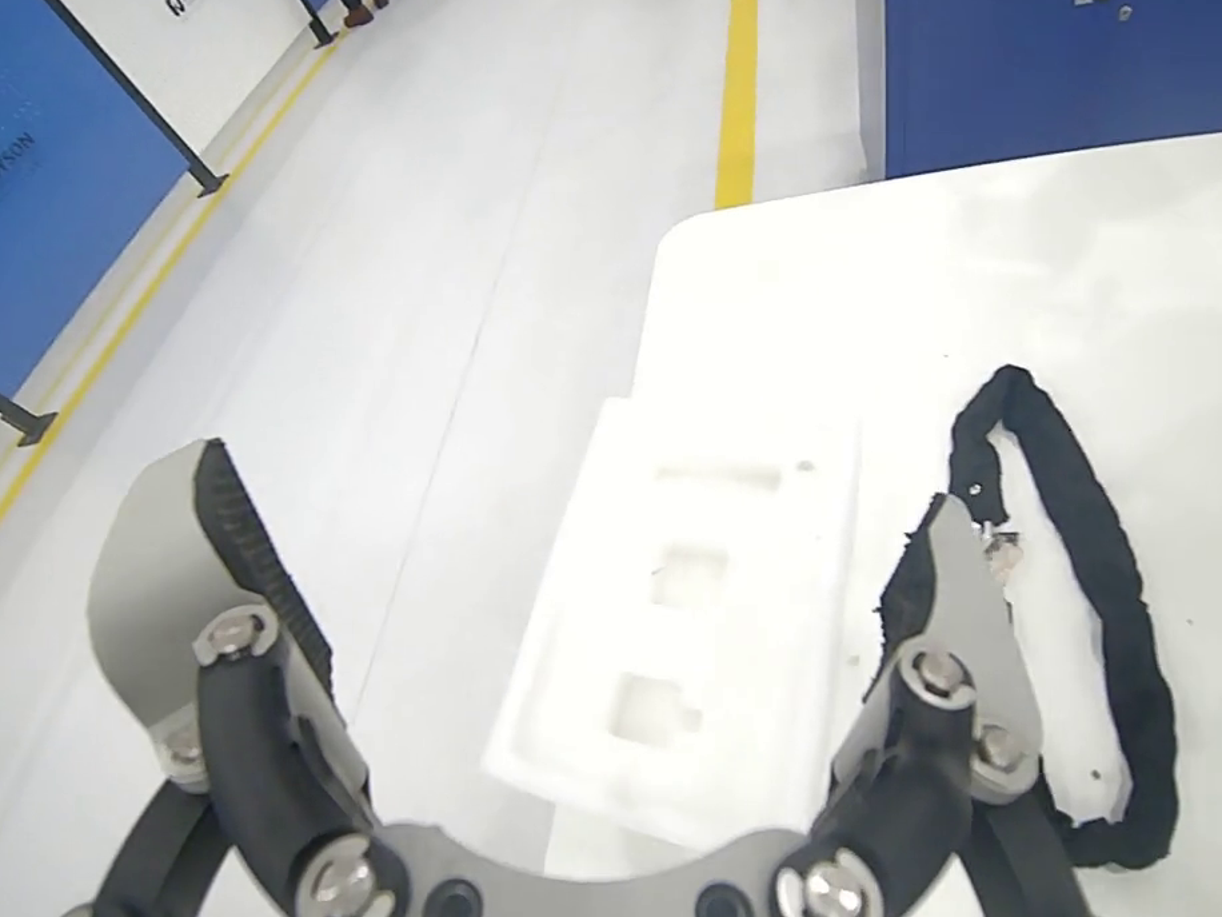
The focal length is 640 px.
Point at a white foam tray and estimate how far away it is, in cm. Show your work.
Pixel: (667, 700)
Endpoints: (647, 833), (695, 411)
Size in the image = √((695 - 647)² + (833 - 411)²) = 425 px
Real size ≈ 29.6 cm
Depth = focal length · real size / size in the image = 640 · 29.6 / 425 = 44.6 cm
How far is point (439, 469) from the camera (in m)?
1.497
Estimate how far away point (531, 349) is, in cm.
161.1
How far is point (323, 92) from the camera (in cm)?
327.4
